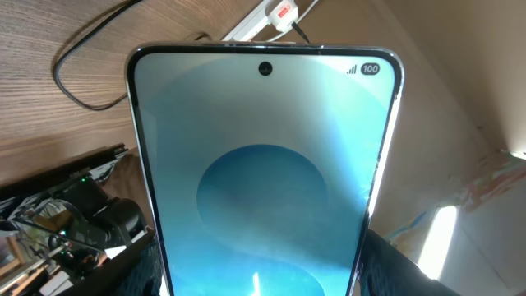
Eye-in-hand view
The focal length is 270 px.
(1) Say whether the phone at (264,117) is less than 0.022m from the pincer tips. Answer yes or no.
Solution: no
